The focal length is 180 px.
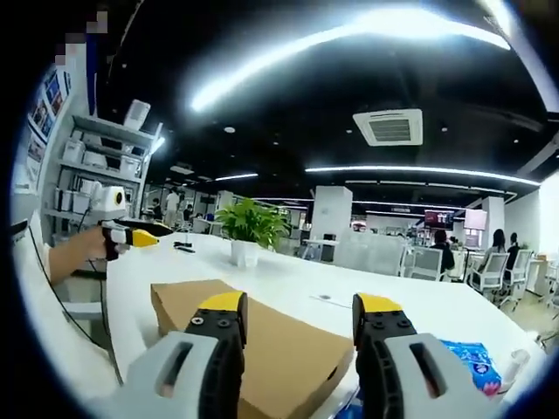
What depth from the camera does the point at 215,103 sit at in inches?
89.37

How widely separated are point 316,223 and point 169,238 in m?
4.52

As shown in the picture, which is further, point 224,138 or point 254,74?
point 224,138

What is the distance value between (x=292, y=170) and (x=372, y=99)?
3.11 m

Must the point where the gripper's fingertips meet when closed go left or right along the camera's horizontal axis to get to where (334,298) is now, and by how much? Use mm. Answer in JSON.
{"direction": "right", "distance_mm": 121}

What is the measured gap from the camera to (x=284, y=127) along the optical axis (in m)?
2.88

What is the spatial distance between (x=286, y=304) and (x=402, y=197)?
562.4 centimetres

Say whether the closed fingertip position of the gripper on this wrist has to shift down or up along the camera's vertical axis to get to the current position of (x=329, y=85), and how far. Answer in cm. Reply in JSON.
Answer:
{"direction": "up", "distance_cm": 160.4}

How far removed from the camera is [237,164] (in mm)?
4683

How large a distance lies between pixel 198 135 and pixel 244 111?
1441 mm

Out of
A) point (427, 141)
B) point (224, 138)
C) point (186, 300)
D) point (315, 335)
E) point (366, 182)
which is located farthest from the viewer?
point (366, 182)

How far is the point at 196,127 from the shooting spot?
2.94 m

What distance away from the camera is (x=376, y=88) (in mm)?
1662

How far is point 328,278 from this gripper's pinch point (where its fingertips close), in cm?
76.8

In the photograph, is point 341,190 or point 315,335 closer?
point 315,335

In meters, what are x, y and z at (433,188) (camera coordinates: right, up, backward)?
(4.027, 0.707, -4.190)

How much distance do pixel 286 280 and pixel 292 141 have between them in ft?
10.14

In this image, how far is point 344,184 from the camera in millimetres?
5338

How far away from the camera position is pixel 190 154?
13.470 ft

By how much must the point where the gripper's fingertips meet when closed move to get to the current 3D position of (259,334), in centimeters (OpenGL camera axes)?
(-5.2, -8.7, -5.0)

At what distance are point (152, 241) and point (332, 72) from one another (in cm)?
222.6

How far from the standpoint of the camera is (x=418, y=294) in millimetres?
580

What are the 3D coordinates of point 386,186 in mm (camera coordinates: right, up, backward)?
(2686, 791, -4884)

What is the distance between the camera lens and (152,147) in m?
1.57

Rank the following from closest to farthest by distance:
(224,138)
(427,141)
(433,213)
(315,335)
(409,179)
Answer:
1. (315,335)
2. (427,141)
3. (433,213)
4. (224,138)
5. (409,179)

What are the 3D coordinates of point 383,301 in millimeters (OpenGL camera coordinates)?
(49, -49, -85)

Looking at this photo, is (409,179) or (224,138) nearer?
(224,138)
